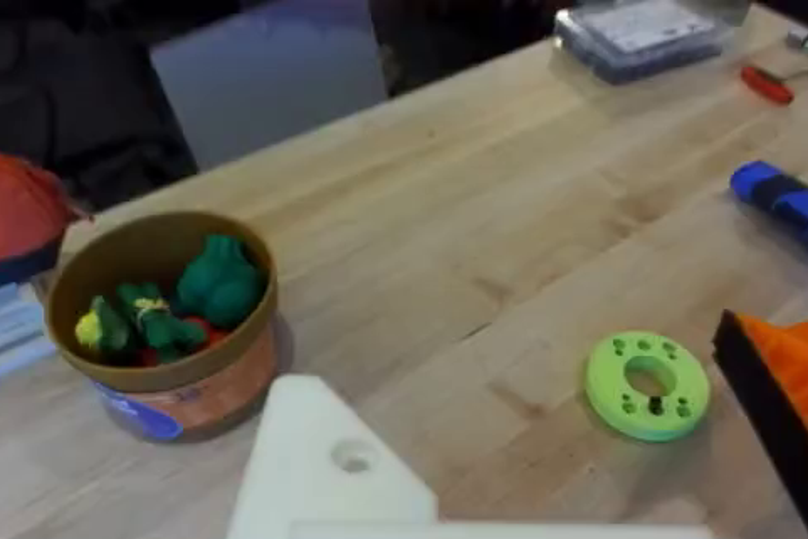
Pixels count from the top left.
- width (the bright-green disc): 86 millimetres
